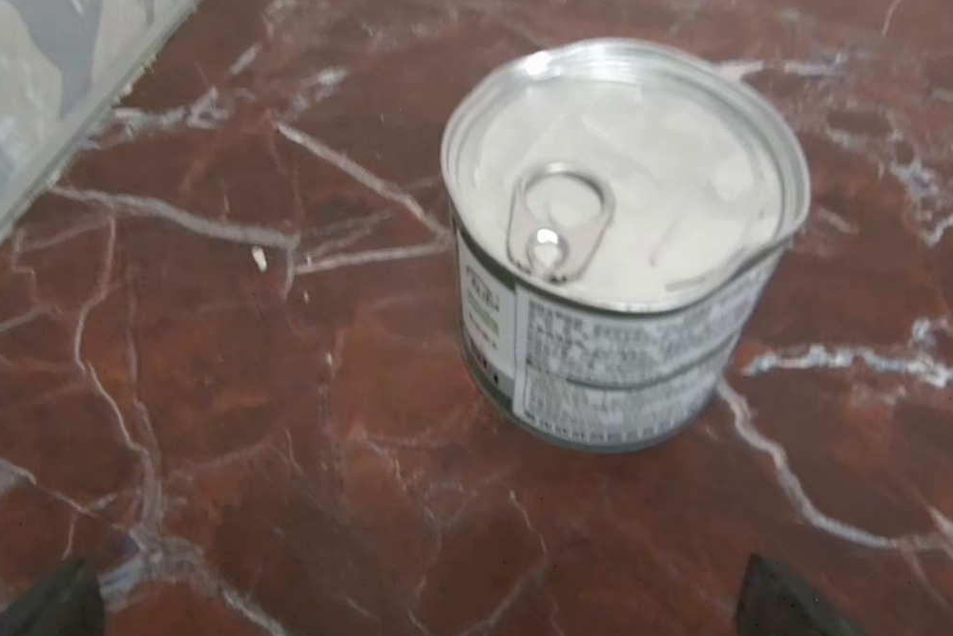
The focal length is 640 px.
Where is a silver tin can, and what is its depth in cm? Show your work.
Location: (623, 170)
Endpoints: (500, 406), (688, 55)
Apparent size = √((688 - 500)² + (406 - 55)²) = 398 px
True size ≈ 9.3 cm
Distance from the camera = focal length × true size / apparent size = 640 × 9.3 / 398 = 15.0 cm
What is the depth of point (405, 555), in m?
0.154
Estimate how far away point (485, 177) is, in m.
0.143
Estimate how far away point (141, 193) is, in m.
0.239
